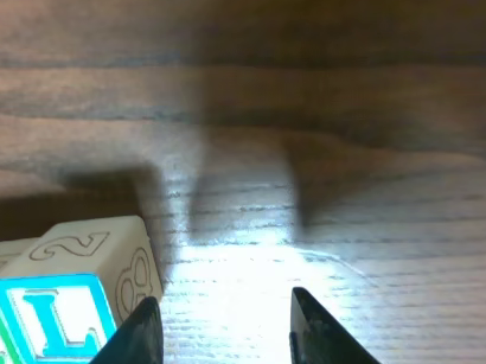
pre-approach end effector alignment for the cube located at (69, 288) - 3cm to the left; 1cm up
